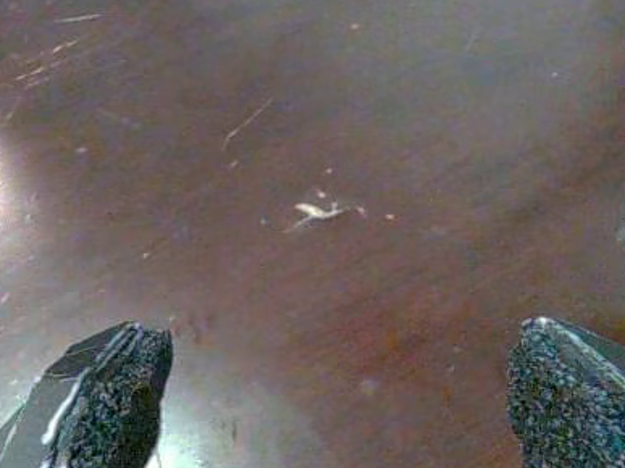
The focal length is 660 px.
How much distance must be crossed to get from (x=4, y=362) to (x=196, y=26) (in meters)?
0.186

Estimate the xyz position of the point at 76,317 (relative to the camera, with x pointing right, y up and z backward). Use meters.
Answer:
(-0.078, -0.027, -0.211)

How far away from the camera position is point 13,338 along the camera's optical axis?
0.676ft

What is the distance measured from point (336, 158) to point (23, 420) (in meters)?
0.192

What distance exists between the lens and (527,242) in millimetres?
226

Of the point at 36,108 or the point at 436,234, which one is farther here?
the point at 36,108

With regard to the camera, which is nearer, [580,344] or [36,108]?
[580,344]

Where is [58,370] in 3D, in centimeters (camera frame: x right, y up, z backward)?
(-3.4, -1.8, -8.6)

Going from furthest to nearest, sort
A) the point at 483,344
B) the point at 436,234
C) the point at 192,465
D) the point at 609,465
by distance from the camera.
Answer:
the point at 436,234 → the point at 483,344 → the point at 192,465 → the point at 609,465

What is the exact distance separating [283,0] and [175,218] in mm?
143

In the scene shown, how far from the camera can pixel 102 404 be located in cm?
8.1

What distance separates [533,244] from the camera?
0.739 feet

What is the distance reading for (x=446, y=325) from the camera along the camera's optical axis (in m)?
0.206

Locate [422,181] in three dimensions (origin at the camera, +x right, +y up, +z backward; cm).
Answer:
(4.0, 1.9, -24.6)

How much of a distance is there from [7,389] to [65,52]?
17.8 centimetres

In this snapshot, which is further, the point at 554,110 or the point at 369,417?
the point at 554,110

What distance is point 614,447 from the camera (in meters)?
0.077

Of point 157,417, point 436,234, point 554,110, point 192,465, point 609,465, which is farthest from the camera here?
point 554,110

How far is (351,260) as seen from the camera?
0.224m

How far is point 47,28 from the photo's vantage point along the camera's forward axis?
0.321 metres

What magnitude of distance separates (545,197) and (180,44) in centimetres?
17.6

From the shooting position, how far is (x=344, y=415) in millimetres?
187

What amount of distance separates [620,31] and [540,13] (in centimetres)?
3.5
